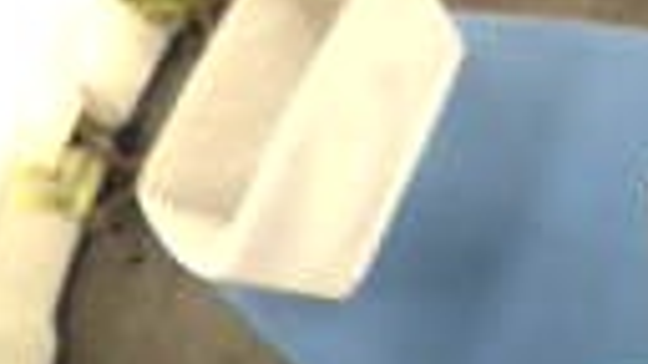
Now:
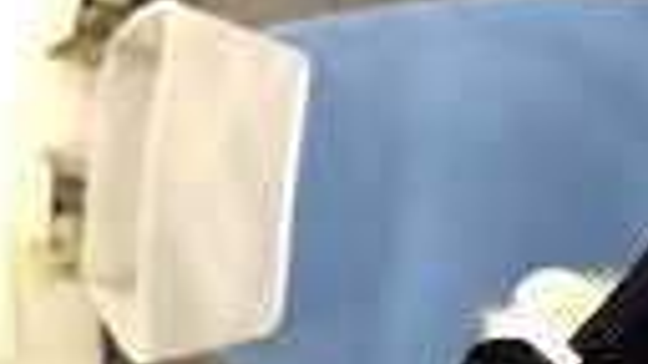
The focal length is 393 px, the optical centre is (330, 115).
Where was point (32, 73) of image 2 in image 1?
[98, 9]
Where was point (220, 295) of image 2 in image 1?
[316, 236]
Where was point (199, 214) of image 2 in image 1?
[336, 134]
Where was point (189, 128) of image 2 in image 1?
[362, 44]
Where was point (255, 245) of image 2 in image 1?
[366, 193]
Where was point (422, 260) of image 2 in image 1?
[551, 242]
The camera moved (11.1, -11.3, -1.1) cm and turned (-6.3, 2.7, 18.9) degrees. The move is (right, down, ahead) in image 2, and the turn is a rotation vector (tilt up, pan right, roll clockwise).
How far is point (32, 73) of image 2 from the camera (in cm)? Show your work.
Same point in image 1: (98, 9)
Lens distortion: too large to triangulate
Depth ≈ 214.9 cm
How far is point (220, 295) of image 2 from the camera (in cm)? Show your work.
Same point in image 1: (316, 236)
Lens distortion: too large to triangulate
Depth ≈ 36.5 cm
